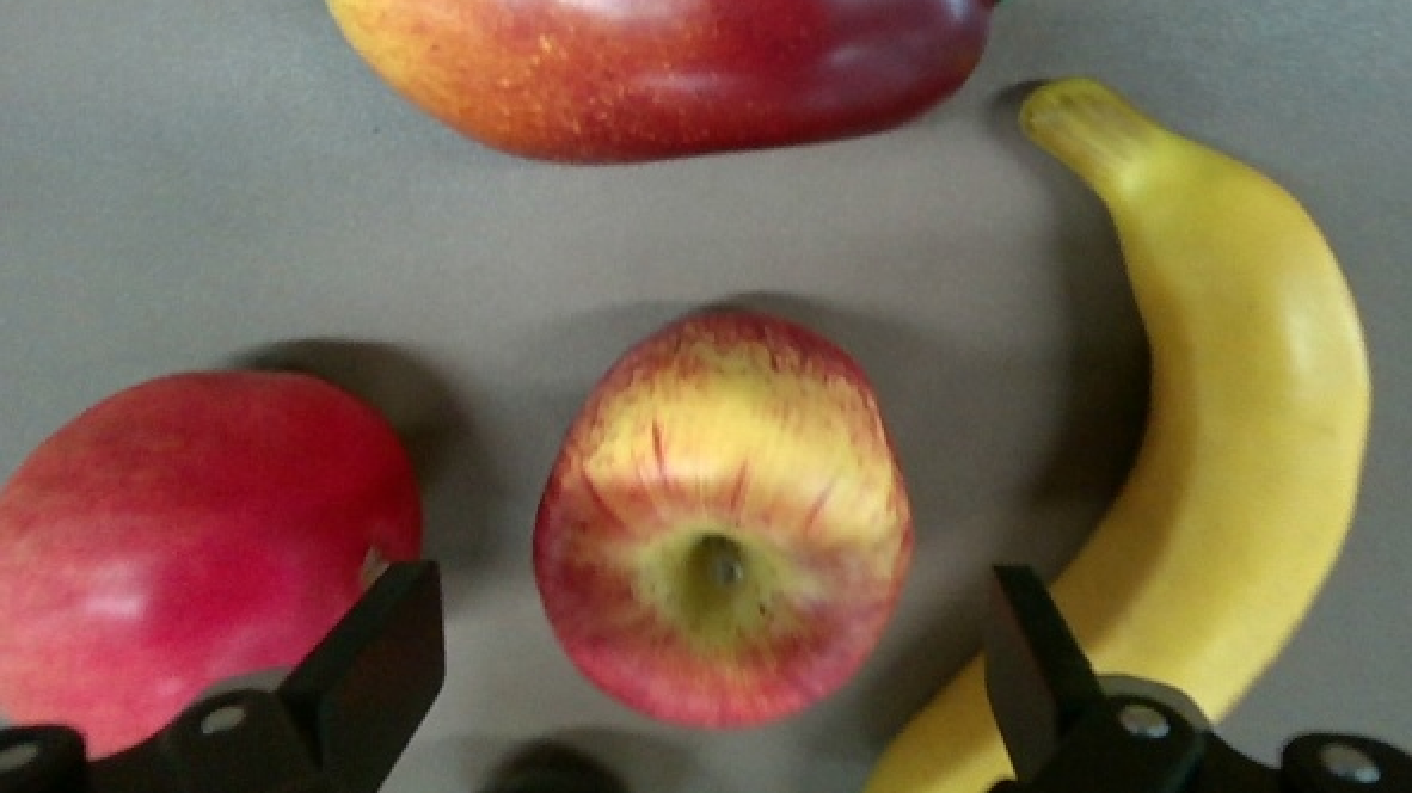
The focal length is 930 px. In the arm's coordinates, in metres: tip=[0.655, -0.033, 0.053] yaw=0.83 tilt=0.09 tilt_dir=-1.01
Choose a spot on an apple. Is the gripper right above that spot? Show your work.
Apple: at (725, 541)
Going straight down, the gripper lands at: (714, 615)
Gap right in the picture ≈ 0.002 m
Gap up in the picture ≈ 0.013 m
Picture right, in the arm's axes = (cos(yaw), sin(yaw)) = (cos(0.83), sin(0.83)) = (0.675, 0.738)
Picture up, in the arm's axes = (-sin(yaw), cos(yaw)) = (-0.738, 0.675)
Move = gap right × picture right + gap up × picture up = 0.002 × (0.675, 0.738) + 0.013 × (-0.738, 0.675) = (-0.008, 0.010) m
New position = tip + move = (0.655, -0.033) + (-0.008, 0.010) = (0.647, -0.023) m
Length of the move = √((-0.008)² + 0.010²) = 0.013 m
Lined up (within 0.02 m)? 0.013 < 0.02, so yes
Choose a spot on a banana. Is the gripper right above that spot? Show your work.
Banana: at (1202, 567)
Going straight down, the gripper lands at: (714, 615)
Gap right in the picture ≈ 0.096 m
Gap up in the picture ≈ -0.004 m
Picture right, in the arm's axes = (cos(yaw), sin(yaw)) = (cos(0.83), sin(0.83)) = (0.675, 0.738)
Picture up, in the arm's axes = (-sin(yaw), cos(yaw)) = (-0.738, 0.675)
Move = gap right × picture right + gap up × picture up = 0.096 × (0.675, 0.738) + (-0.004) × (-0.738, 0.675) = (0.068, 0.068) m
New position = tip + move = (0.655, -0.033) + (0.068, 0.068) = (0.723, 0.035) m
Length of the move = √(0.068² + 0.068²) = 0.096 m
Lined up (within 0.02 m)? 0.096 ≥ 0.02, so no
